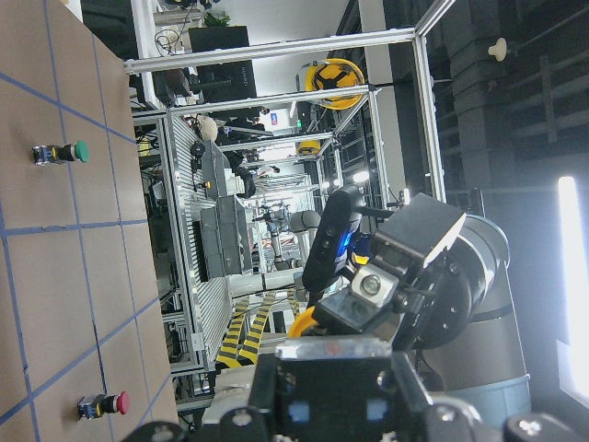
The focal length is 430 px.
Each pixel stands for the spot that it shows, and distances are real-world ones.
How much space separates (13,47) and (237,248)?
5.341ft

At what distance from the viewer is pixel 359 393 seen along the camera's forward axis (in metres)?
0.13

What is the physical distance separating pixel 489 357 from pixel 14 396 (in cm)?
60.0

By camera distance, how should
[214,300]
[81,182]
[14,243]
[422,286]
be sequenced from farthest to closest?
[214,300]
[81,182]
[14,243]
[422,286]

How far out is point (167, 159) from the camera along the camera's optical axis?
1.94 metres

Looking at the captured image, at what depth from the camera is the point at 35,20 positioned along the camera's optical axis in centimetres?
78.1

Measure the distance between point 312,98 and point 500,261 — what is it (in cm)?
178.7

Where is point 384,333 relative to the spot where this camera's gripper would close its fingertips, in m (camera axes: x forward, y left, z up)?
(0.045, -0.029, 0.004)

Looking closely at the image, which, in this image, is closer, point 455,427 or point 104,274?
point 455,427

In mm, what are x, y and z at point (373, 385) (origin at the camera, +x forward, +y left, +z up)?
(129, -23, -49)

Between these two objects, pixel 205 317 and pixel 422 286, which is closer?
pixel 422 286

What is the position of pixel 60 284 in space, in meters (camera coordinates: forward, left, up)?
(0.742, 0.412, -0.107)

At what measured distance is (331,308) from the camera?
18.7 centimetres

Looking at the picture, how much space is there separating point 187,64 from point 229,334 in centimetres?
165.3

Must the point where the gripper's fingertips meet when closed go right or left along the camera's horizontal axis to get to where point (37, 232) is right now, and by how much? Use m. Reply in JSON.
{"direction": "left", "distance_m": 0.435}

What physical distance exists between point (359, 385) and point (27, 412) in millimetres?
654

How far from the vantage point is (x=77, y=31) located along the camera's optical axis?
0.98 metres

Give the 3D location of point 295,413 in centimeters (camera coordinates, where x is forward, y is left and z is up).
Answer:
(13.0, 0.0, -5.8)

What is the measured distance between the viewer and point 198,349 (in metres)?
1.97

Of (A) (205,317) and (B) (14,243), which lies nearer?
(B) (14,243)

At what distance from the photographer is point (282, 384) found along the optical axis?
0.13 meters

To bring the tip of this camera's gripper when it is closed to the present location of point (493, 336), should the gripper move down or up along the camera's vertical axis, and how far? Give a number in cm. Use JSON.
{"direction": "down", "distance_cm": 4.4}

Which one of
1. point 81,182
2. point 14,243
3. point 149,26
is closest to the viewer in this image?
point 14,243

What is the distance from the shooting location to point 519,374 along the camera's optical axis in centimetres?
38.9

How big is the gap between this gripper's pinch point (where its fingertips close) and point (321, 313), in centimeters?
3.4

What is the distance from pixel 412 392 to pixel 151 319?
1212 mm

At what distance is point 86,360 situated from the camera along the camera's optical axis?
31.45 inches
